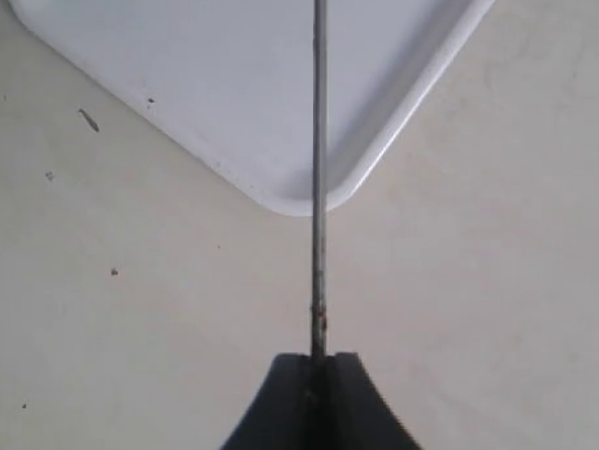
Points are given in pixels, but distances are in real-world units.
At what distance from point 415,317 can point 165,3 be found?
172 millimetres

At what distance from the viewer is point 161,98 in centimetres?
28.2

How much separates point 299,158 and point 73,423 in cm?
15.8

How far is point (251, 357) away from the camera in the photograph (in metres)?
0.271

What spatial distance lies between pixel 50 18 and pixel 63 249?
0.346 ft

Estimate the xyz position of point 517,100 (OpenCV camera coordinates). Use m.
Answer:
(0.083, -0.047, 0.244)

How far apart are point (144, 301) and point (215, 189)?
0.059m

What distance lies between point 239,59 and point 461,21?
0.093 metres

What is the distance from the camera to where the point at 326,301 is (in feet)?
0.862

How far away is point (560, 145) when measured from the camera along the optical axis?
240mm

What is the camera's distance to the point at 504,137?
0.804 ft

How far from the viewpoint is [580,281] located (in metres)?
0.237

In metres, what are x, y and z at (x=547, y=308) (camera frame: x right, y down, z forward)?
(0.093, 0.031, 0.240)

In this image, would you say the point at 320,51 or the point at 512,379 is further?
the point at 320,51

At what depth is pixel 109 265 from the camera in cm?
29.0

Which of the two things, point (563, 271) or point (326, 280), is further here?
point (326, 280)

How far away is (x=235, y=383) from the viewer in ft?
0.896

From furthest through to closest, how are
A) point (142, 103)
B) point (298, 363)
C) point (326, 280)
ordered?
point (142, 103) > point (326, 280) > point (298, 363)

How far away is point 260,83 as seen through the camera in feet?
0.889

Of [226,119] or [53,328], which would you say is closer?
[226,119]

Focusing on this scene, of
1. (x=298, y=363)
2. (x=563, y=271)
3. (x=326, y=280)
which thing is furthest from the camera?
(x=326, y=280)

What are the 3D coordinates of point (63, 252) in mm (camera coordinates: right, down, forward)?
(-108, 13, 296)

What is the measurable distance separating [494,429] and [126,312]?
0.531 feet
